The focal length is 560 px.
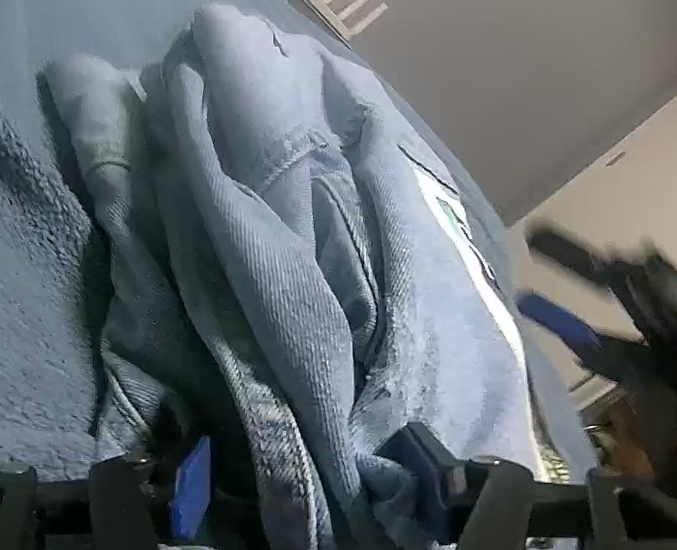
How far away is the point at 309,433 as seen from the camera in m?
0.135

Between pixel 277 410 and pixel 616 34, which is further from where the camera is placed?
pixel 616 34

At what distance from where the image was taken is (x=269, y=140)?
0.163m

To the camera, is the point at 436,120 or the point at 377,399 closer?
the point at 377,399

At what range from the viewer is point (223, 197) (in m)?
0.149

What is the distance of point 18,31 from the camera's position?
22.1 cm

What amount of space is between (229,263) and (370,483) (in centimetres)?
6.8

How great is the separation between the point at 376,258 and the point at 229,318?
0.049 m

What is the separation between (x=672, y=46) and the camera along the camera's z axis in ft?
6.732

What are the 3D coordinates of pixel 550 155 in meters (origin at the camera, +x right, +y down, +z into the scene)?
(0.935, -0.531, 2.285)

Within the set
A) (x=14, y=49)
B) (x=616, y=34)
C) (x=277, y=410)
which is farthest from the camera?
(x=616, y=34)

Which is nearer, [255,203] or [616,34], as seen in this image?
[255,203]

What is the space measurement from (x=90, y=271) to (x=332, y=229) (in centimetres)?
9.0

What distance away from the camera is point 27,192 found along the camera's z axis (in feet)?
0.578

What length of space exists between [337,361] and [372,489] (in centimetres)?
3.4

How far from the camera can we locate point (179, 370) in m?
0.156

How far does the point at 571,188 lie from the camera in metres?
2.329

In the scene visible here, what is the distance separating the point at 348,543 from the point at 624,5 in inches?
93.43

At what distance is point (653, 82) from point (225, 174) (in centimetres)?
266.0

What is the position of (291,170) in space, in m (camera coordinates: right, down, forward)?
(-0.014, -0.031, 0.161)

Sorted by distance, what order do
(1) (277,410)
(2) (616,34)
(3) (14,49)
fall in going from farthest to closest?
(2) (616,34)
(3) (14,49)
(1) (277,410)

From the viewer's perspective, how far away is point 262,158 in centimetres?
16.1

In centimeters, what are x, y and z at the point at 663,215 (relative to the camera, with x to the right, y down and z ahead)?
(134.9, -26.3, 201.4)
